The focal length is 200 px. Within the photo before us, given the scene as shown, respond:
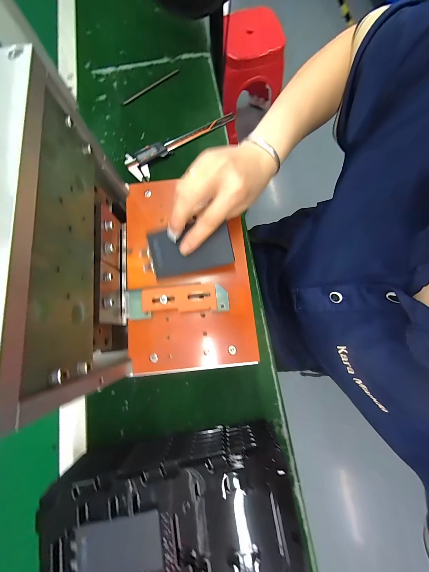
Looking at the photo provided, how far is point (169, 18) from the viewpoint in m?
0.419

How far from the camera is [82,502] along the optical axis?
0.736ft

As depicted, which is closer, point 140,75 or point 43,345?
point 43,345

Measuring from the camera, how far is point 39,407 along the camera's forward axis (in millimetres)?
110

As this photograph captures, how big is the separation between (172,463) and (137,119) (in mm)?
589

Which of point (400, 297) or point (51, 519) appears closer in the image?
point (400, 297)

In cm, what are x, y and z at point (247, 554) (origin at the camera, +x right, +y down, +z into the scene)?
(3.6, 29.0, 22.1)

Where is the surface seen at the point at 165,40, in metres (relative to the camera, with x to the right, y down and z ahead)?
(-0.111, -0.562, 0.468)

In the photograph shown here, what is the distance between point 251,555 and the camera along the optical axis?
0.221 m

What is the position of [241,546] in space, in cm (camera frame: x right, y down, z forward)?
(3.0, 28.7, 22.5)

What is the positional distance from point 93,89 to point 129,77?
80 millimetres

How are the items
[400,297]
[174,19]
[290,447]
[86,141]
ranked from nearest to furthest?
1. [400,297]
2. [86,141]
3. [290,447]
4. [174,19]

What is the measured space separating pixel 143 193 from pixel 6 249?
7.16 inches

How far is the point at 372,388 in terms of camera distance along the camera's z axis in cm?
18.9

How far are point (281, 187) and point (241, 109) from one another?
122.7 centimetres

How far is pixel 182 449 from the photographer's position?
11.04 inches

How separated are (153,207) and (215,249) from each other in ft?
0.326

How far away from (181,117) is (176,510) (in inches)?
24.83

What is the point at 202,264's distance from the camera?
226 mm

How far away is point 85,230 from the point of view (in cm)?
17.3

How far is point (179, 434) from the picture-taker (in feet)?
0.987

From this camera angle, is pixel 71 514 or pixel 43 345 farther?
pixel 71 514

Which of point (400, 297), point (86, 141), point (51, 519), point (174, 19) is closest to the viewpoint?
point (400, 297)
